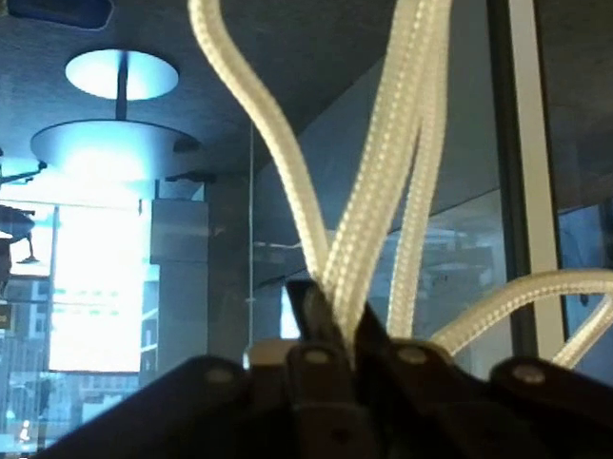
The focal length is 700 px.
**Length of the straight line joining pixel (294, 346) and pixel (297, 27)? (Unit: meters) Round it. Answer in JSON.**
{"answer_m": 3.16}

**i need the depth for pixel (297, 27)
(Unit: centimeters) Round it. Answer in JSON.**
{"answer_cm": 315}

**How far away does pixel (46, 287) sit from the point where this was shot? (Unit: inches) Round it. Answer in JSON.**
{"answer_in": 175}

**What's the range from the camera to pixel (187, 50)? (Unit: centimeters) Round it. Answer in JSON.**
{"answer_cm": 334}

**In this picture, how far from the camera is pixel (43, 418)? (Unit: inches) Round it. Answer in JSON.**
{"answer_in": 167}

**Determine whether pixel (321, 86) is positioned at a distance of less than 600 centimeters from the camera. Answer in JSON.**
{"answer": true}

